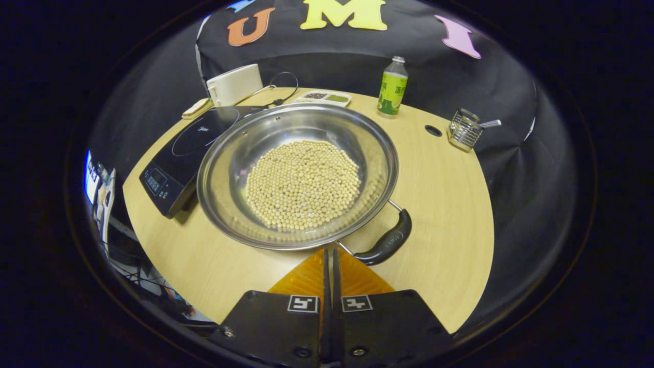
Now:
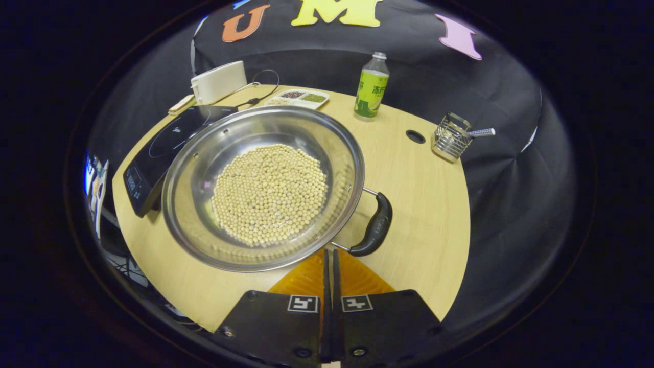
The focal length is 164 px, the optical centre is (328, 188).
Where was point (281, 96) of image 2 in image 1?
[305, 97]
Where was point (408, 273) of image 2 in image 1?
[450, 245]
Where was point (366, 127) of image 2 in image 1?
[390, 123]
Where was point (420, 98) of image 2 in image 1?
[430, 96]
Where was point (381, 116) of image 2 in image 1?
[401, 114]
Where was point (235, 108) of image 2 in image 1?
[264, 107]
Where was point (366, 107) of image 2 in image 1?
[389, 105]
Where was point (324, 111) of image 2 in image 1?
[352, 108]
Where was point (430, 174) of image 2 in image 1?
[452, 162]
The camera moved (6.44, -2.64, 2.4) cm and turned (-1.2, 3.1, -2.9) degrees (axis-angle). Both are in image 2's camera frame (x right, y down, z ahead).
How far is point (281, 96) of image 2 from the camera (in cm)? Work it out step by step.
Match in image 1: (305, 97)
Lens distortion: too large to triangulate
Estimated depth ≈ 43.0 cm
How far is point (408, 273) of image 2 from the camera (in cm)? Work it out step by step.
Match in image 1: (450, 245)
Lens distortion: too large to triangulate
Estimated depth ≈ 18.0 cm
